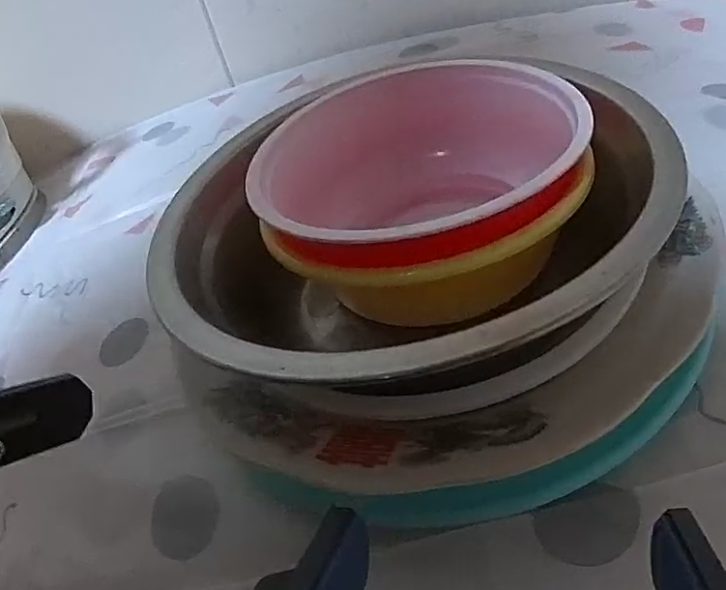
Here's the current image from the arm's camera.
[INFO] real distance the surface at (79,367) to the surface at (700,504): 24.3 centimeters.
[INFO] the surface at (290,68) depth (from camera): 42.1 centimeters.
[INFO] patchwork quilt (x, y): Not found.
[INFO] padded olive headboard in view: No.
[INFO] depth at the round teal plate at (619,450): 12.6 centimeters.
